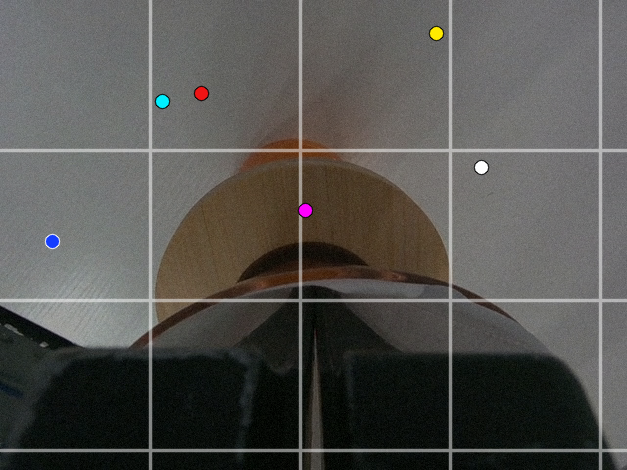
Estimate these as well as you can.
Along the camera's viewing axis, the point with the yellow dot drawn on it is 9.8 inches out.
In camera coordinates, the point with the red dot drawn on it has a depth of 9.8 inches.
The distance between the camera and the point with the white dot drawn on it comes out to 11.4 inches.
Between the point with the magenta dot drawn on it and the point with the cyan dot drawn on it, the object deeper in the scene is the point with the cyan dot drawn on it.
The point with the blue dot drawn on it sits 11.0 inches from the camera.
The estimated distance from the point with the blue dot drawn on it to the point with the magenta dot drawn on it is 9.1 inches.
